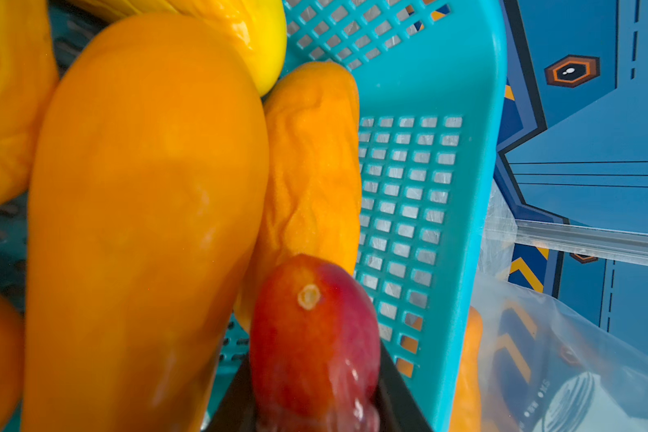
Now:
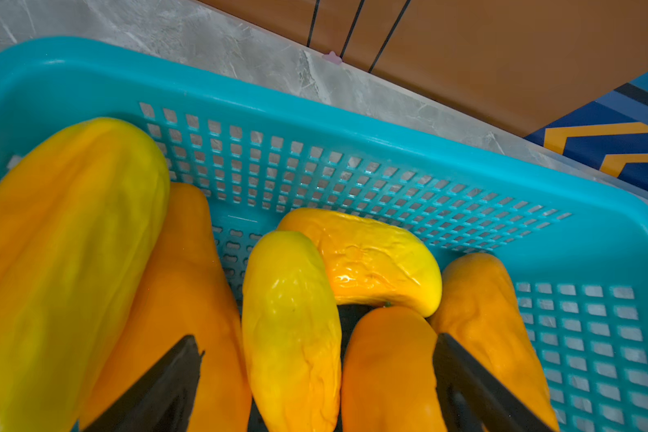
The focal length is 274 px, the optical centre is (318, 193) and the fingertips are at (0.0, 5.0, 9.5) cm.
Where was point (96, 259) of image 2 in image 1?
out of view
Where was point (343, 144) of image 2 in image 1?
out of view
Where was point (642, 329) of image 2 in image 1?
[456, 154]
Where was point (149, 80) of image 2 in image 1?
out of view
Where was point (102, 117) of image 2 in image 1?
out of view
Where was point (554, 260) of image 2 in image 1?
[403, 92]
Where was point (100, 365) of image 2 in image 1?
out of view
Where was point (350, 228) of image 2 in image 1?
out of view
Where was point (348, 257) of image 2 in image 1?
out of view
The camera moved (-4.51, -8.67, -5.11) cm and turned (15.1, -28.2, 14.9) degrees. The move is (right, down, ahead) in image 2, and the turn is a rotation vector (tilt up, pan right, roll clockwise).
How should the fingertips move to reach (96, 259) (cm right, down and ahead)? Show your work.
Match in image 1: out of view, so can't triangulate
Estimated depth ~ 10.1 cm
Right of the camera = (x - centre x) * depth / focal length = (96 - 318) * 10.1 / 274 = -8.2 cm
Down from the camera = (y - centre y) * depth / focal length = (259 - 193) * 10.1 / 274 = 2.4 cm
From the fingertips = (right, down, depth) - fingertips = (-8.2, 2.4, 10.1) - (0.0, 5.0, 9.5) = (-8.2, -2.6, 0.6) cm
Between the fingers? no
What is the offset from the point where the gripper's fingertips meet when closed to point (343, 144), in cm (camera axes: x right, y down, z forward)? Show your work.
Match in image 1: out of view, so can't triangulate
Estimated depth ~ 13.7 cm
Right of the camera ~ 1.3 cm
Down from the camera ~ -2.3 cm
From the fingertips = (right, down, depth) - fingertips = (1.3, -2.3, 13.7) - (0.0, 5.0, 9.5) = (1.3, -7.3, 4.2) cm
Between the fingers? no
